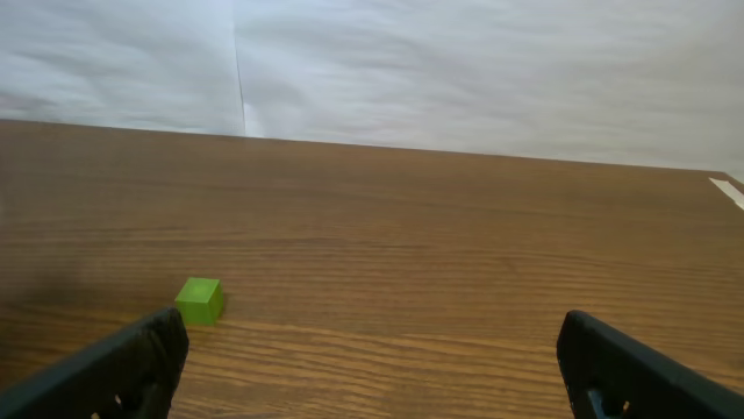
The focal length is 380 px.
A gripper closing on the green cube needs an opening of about 0.035 meters.
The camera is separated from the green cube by 0.300 meters.
